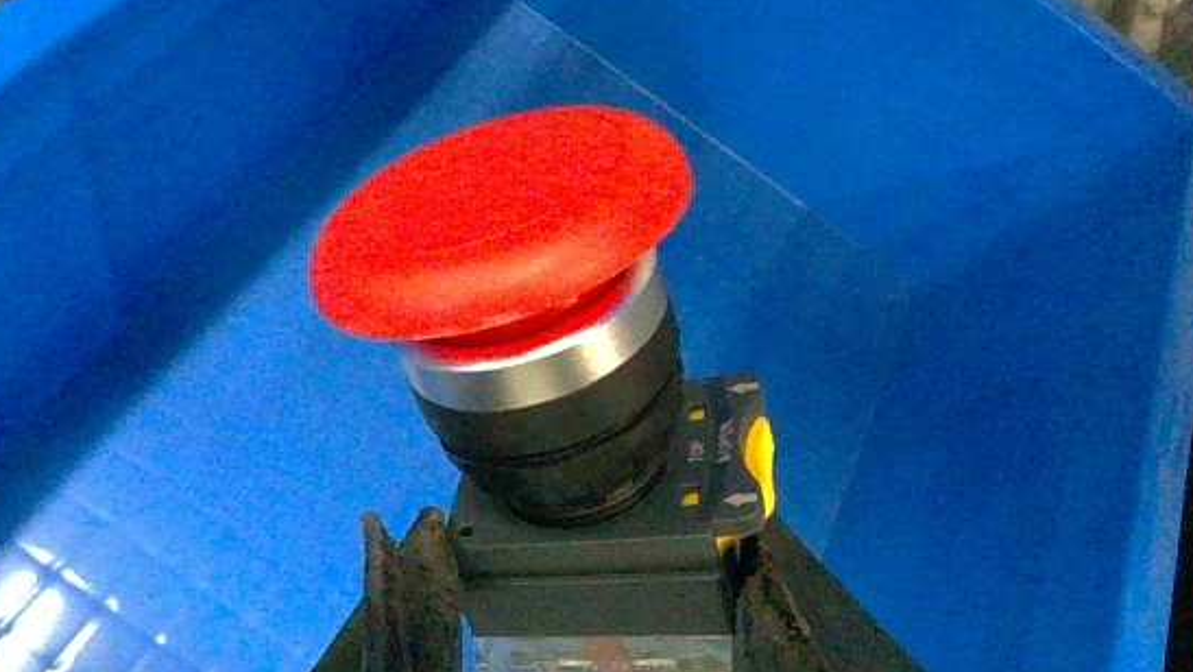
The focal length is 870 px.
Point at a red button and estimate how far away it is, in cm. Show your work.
Pixel: (507, 221)
Endpoints: (315, 293), (685, 162)
Size in pixels = √((685 − 315)² + (293 − 162)²) = 393 px
Real size ≈ 3.6 cm
Depth = focal length × real size / size in pixels = 870 × 3.6 / 393 = 8.0 cm
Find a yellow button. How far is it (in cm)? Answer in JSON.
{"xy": [762, 437], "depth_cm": 9.3}
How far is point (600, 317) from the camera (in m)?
0.08
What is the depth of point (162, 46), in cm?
23.1
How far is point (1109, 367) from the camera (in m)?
0.32
